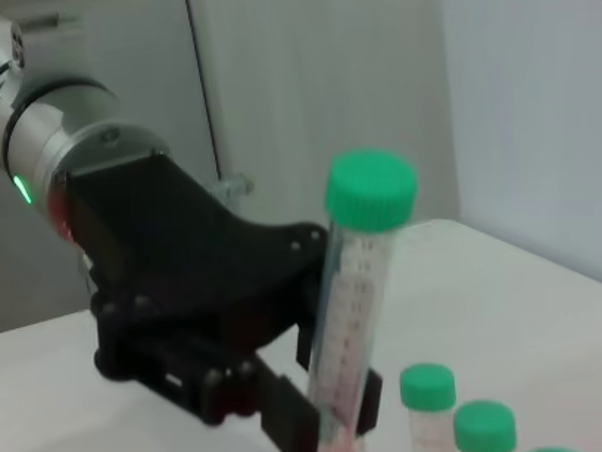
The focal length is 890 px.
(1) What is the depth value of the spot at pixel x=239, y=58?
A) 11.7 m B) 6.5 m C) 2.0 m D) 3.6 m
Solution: C)
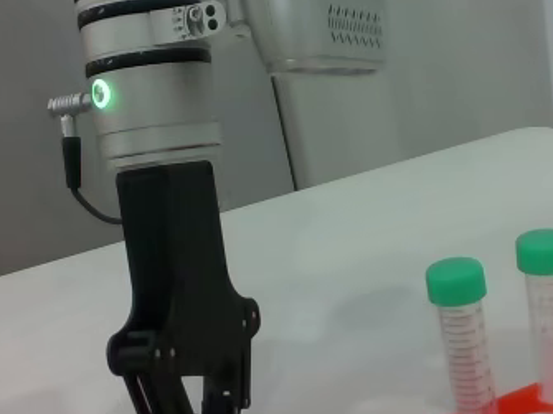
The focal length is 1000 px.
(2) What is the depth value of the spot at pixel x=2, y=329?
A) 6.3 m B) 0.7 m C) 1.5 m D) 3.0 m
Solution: B)
